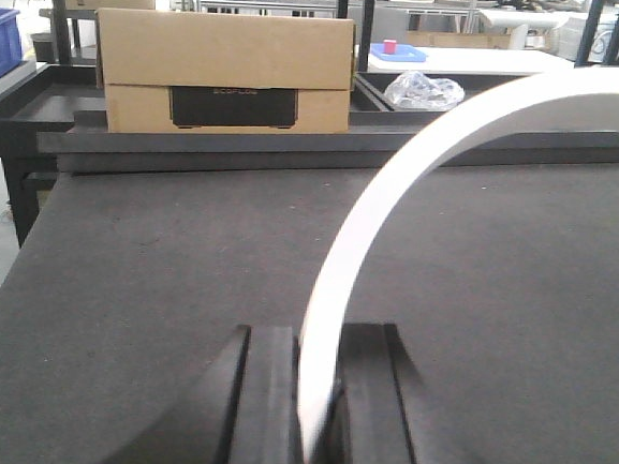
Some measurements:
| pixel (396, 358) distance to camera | 94 mm |
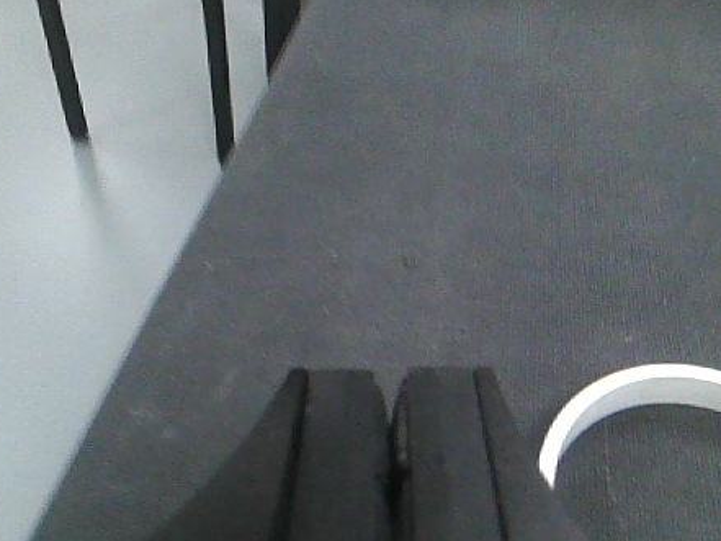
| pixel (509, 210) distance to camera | 532 mm |
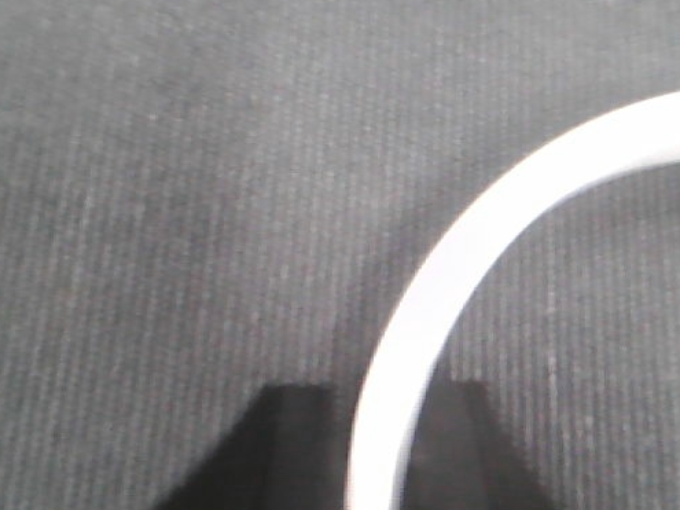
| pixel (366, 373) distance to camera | 124 mm |
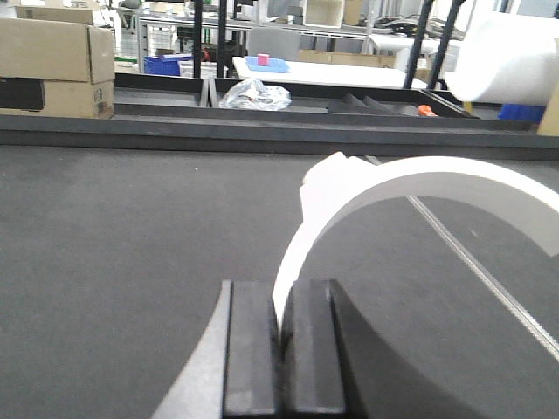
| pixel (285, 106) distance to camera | 1818 mm |
